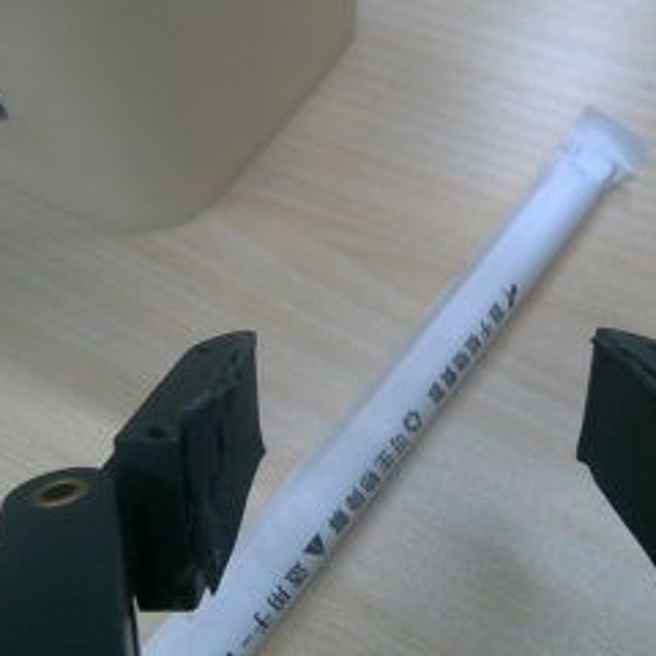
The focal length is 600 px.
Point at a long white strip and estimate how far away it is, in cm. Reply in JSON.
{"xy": [291, 539], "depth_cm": 13.0}
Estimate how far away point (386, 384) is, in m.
0.15
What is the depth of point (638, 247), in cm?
18.2
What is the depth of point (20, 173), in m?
0.18
